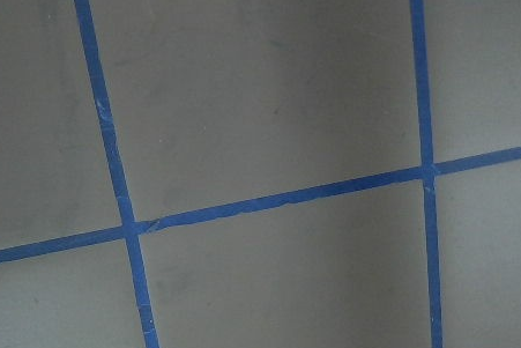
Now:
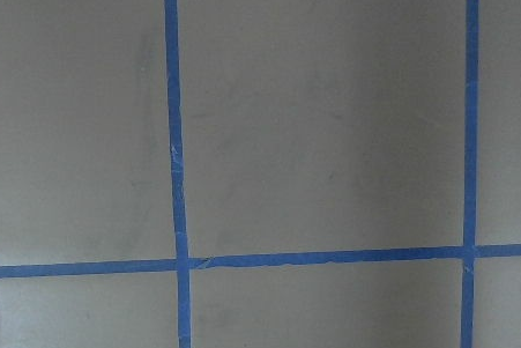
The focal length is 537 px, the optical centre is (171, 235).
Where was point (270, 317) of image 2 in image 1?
[232, 271]
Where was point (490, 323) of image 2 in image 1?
[456, 241]
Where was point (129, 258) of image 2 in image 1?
[71, 232]
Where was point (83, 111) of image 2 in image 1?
out of view
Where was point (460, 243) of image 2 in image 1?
[418, 163]
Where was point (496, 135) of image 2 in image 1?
[445, 42]
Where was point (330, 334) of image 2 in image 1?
[296, 278]
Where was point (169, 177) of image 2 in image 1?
[99, 137]
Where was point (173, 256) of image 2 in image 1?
[118, 223]
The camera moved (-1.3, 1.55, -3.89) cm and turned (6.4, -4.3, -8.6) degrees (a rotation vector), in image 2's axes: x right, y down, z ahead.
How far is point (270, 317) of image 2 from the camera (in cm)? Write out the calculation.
Same point in image 1: (232, 271)
Lens distortion: small
With the camera's turn undone = (232, 271) rotated by (-6.4, 4.3, 8.6) degrees = (264, 345)
Shift in y = 345 - 317 = 28 px
Pixels from centre = 345 - 235 = 110 px
Depth = (focal length × move down - pixels from centre × move ahead) / shift = (537 × 1.55 - 110 × (-3.89)) / 28 = (832.35 - (-427.9)) / 28 = 1260.25 / 28 = 45.0 cm
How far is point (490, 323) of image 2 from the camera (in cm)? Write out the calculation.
Same point in image 1: (456, 241)
Lens distortion: small
With the camera's turn undone = (456, 241) rotated by (-6.4, 4.3, 8.6) degrees = (505, 351)
Shift in y = 351 - 323 = 28 px
Pixels from centre = 351 - 235 = 116 px
Depth = (focal length × move down - pixels from centre × move ahead) / shift = (537 × 1.55 - 116 × (-3.89)) / 28 = (832.35 - (-451.24)) / 28 = 1283.59 / 28 = 45.8 cm
